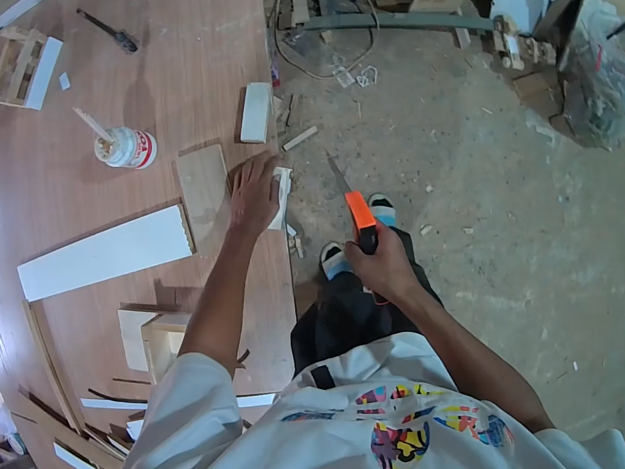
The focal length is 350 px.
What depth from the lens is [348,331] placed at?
1.771 feet

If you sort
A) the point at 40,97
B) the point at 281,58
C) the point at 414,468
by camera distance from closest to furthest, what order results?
1. the point at 414,468
2. the point at 40,97
3. the point at 281,58

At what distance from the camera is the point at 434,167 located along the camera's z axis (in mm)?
1400

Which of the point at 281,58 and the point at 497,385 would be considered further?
the point at 281,58

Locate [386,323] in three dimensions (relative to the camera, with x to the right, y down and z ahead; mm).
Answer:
(127, 151, 567)

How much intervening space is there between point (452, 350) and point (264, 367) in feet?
1.489

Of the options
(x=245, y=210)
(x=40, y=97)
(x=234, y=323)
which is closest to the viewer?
(x=234, y=323)

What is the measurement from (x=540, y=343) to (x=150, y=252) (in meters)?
1.856

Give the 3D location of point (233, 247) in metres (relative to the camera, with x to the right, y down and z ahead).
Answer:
(-0.122, 0.021, 0.529)

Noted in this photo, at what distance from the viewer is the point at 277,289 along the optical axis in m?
0.687

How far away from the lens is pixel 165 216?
26.41 inches

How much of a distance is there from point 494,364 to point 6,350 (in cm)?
137.6

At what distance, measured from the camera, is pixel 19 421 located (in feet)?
2.716

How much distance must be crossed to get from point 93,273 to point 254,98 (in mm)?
547

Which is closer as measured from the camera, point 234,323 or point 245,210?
point 234,323

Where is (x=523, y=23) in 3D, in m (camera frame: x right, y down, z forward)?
(0.950, -0.941, 1.119)

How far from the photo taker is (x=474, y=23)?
1.223 metres

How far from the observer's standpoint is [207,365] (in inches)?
13.48

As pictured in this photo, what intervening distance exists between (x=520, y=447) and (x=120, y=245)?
783 mm

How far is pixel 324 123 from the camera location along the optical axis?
4.604ft

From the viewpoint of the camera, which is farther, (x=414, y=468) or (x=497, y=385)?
(x=497, y=385)

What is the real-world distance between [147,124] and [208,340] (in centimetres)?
52.2

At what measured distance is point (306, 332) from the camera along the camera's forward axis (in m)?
0.577
